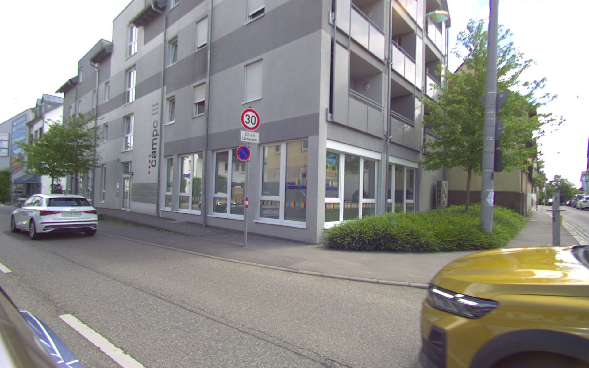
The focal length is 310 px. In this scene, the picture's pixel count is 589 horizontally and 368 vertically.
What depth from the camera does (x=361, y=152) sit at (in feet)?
34.7

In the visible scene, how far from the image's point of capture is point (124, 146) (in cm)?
1949

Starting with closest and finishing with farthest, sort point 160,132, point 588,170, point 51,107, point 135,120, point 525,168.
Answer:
point 525,168 → point 160,132 → point 135,120 → point 51,107 → point 588,170

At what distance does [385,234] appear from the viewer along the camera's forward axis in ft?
26.0

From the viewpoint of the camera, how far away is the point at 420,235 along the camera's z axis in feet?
25.8

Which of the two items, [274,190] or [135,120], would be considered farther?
[135,120]

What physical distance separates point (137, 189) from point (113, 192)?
410cm

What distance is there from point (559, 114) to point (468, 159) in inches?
125

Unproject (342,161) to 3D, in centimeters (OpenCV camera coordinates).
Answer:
(172, -69, 997)

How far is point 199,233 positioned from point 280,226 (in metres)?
3.29

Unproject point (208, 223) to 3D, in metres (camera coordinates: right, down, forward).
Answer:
(-3.28, 1.60, 12.33)

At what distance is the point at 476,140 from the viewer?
11282 millimetres

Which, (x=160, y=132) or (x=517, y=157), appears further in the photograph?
(x=160, y=132)

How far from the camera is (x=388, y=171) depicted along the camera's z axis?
11812 millimetres

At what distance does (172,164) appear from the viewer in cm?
1459

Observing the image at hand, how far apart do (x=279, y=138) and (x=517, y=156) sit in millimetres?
8060

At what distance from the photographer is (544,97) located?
12003mm

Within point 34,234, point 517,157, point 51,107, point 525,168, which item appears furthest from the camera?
point 51,107

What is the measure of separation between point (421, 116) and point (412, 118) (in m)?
0.81

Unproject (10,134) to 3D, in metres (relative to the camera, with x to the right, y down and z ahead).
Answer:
(-38.94, -6.59, 42.73)

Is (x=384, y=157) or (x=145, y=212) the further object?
(x=145, y=212)

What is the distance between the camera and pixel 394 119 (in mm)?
12288

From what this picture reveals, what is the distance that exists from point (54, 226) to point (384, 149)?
1112 cm
